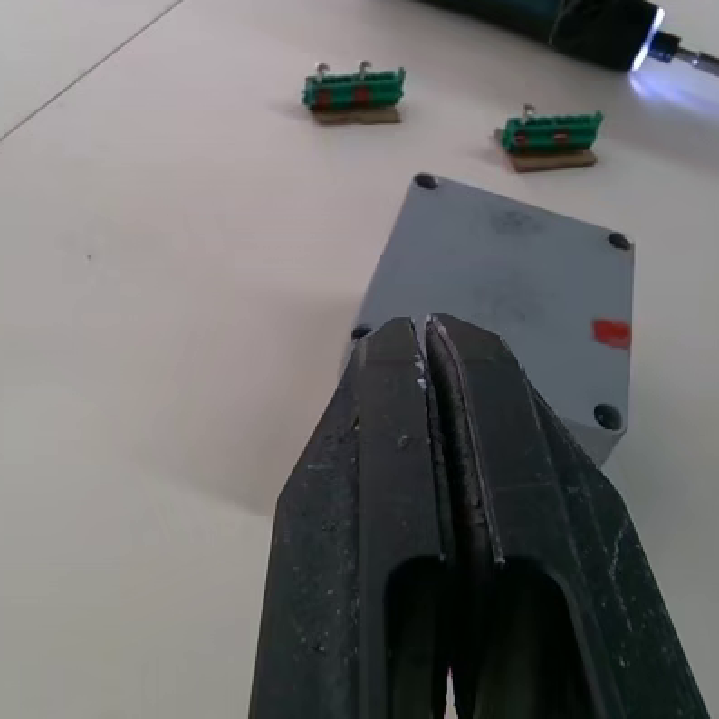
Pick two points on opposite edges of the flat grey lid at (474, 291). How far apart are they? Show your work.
True span ≈ 7.2 cm
Edges: (382, 253), (630, 356)
Span in the image = √((630 - 382)² + (356 - 253)²) = 269 px
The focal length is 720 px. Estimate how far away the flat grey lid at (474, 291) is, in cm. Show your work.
Distance from the camera = focal length × true span / span in the image = 720 × 7.2 / 269 = 19.3 cm
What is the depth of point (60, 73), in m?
0.341
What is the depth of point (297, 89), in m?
0.354
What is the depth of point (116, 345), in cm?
23.9
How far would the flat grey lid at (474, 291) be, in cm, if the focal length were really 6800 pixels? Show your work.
Distance from the camera = focal length × true span / span in the image = 6800 × 7.2 / 269 = 182.0 cm
